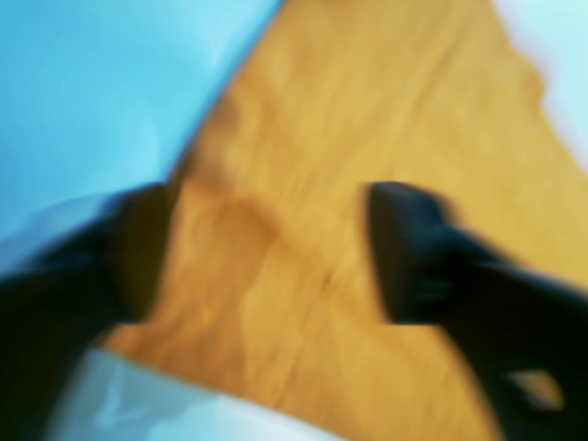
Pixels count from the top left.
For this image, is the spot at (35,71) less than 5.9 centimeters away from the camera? No
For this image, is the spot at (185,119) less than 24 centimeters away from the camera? Yes
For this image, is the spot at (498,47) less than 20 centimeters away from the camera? No
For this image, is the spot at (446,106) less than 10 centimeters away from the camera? No
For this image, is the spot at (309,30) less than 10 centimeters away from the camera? No
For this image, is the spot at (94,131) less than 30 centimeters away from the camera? Yes
